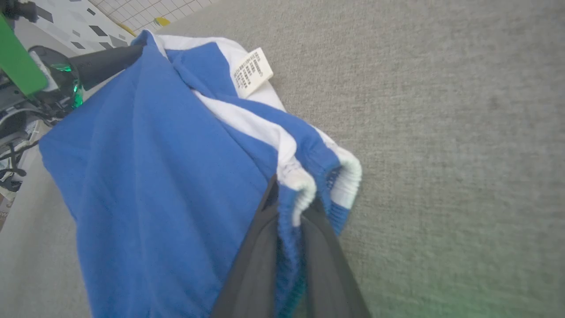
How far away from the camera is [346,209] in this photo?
0.086 meters

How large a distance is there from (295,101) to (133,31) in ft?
4.000

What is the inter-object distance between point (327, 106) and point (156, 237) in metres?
0.106

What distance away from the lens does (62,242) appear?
17.9 cm

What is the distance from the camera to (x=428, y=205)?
76 millimetres

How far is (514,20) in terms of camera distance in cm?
8.5

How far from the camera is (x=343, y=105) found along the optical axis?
0.344ft

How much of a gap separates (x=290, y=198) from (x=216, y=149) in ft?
0.189

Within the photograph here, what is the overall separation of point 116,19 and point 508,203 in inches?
52.24

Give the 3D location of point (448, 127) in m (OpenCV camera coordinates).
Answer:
(0.063, -0.012, 0.082)

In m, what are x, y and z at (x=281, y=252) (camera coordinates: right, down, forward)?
(0.000, 0.033, 0.078)

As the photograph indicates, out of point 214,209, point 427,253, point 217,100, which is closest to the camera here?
point 427,253

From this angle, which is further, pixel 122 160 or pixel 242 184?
pixel 122 160

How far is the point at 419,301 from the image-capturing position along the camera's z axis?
0.069 meters

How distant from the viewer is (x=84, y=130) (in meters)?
0.179

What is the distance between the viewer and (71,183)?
158 millimetres

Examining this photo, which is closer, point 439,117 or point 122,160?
point 439,117

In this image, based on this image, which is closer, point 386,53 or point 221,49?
point 386,53

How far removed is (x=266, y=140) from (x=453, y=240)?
0.084m

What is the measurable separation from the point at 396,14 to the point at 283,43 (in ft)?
0.219

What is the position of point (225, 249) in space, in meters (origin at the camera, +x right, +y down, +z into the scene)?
(-0.025, 0.040, 0.096)

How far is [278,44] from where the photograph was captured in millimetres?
144

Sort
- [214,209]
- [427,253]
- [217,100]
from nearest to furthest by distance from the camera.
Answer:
[427,253]
[214,209]
[217,100]
